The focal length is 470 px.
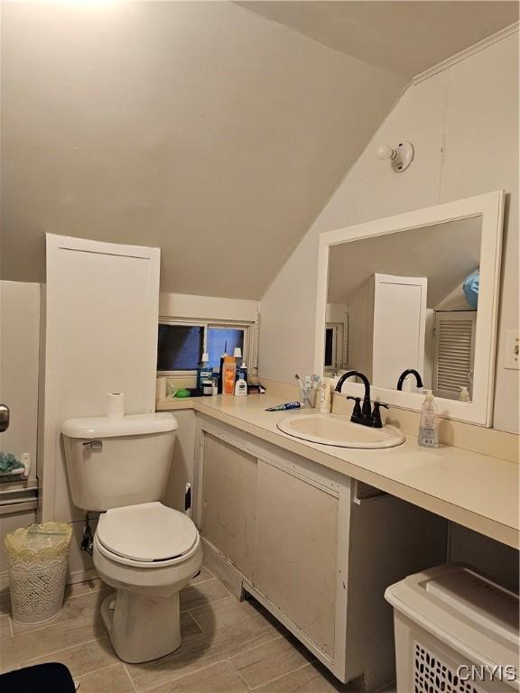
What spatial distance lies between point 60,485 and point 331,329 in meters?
1.38

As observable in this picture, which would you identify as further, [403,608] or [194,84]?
[194,84]

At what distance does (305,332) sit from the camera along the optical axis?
2346 millimetres

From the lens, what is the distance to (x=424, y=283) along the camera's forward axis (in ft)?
5.74

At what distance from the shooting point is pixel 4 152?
1667 millimetres

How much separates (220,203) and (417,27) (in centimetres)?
99

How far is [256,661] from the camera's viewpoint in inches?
64.4

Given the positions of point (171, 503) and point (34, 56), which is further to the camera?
point (171, 503)

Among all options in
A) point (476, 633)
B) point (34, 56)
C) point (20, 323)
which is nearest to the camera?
point (476, 633)

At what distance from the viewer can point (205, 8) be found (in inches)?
57.2

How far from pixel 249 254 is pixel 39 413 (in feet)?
4.16

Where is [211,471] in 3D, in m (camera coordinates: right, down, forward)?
(-0.23, 0.61, 2.27)

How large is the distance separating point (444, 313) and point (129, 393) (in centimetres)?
141

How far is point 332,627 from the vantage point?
4.84 ft

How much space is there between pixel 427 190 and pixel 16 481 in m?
2.12

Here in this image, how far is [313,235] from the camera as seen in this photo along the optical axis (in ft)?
7.64

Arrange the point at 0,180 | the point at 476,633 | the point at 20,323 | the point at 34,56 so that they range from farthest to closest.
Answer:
the point at 20,323 > the point at 0,180 > the point at 34,56 > the point at 476,633

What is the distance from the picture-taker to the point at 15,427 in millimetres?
2133

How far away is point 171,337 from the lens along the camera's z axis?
8.42 feet

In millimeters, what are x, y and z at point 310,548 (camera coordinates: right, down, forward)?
(169, 682, 1581)

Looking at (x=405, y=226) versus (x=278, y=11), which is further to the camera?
(x=405, y=226)

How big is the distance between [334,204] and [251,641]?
1.87 metres

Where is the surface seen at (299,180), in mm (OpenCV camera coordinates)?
(177, -748, 2113)
